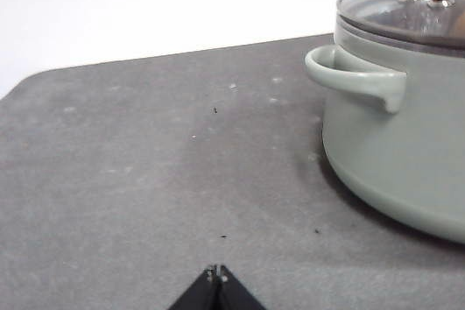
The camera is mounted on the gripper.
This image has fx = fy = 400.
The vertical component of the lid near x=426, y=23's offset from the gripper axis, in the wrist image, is nine centimetres up.
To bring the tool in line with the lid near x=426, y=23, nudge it right.
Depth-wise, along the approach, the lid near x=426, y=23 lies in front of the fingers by twenty-seven centimetres.
